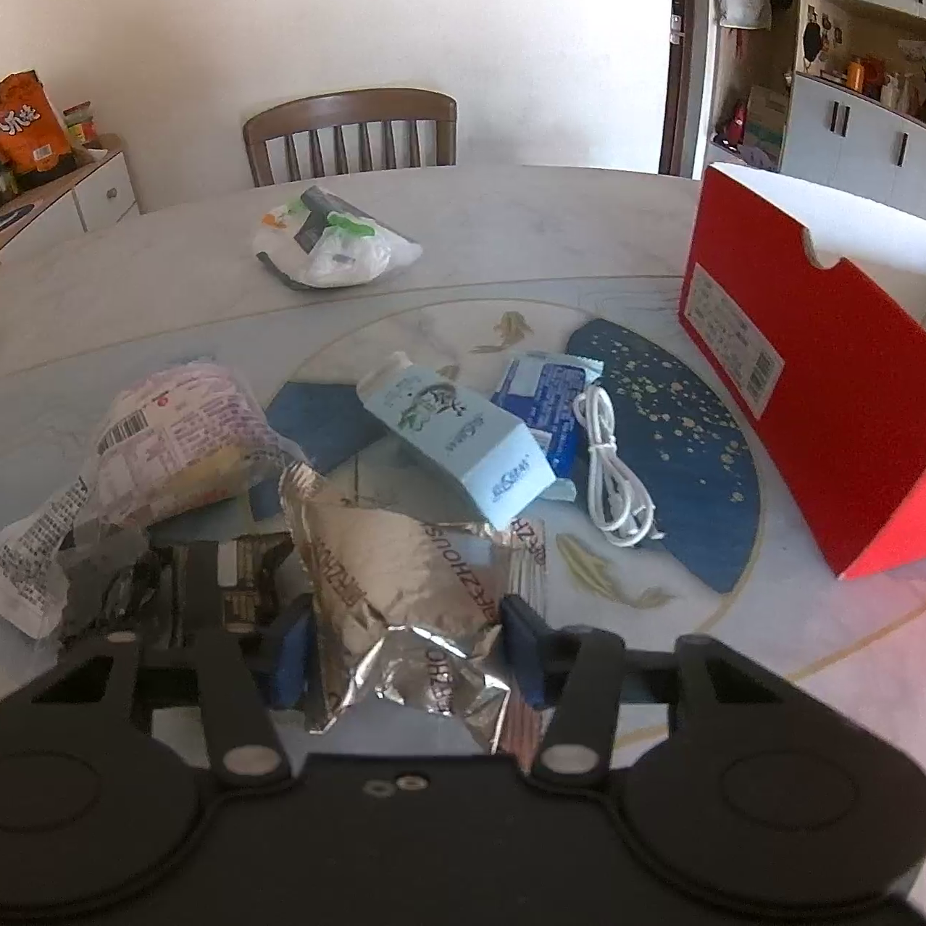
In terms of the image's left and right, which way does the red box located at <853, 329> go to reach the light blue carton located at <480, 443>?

Left.

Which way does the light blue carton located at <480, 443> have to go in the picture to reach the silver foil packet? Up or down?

Down.

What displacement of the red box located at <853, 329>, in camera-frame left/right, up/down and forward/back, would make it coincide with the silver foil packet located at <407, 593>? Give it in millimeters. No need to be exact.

Left by 177 millimeters / down by 88 millimeters / back by 24 millimeters.

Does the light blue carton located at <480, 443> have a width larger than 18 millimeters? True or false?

True.

